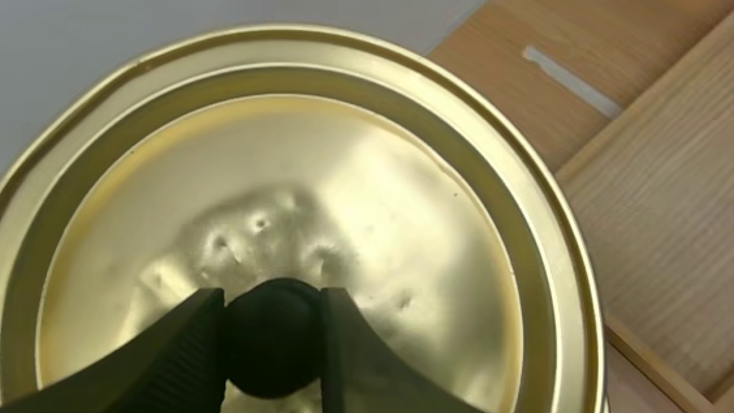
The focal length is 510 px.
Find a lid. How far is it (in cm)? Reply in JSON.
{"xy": [244, 156], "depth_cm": 15.0}
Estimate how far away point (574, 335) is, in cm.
13.1
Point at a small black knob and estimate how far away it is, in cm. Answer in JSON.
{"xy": [270, 345], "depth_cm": 11.6}
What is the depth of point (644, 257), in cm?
33.1
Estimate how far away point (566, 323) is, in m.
0.13
